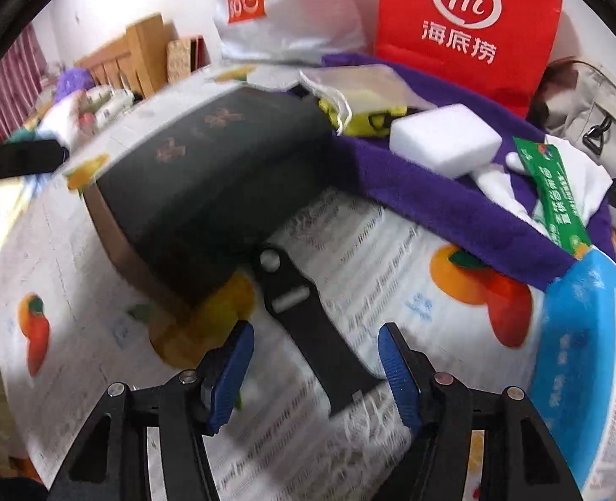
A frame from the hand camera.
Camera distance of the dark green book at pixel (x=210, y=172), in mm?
That's 93 millimetres.
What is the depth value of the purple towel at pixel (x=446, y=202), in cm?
Estimated at 12.7 centimetres.
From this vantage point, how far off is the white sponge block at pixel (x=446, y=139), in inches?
5.9 inches from the camera.
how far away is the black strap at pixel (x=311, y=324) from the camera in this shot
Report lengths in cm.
12.4 centimetres or so.
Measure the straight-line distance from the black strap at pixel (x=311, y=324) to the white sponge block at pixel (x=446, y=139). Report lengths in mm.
Around 149 millimetres.
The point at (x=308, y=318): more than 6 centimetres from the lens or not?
Yes
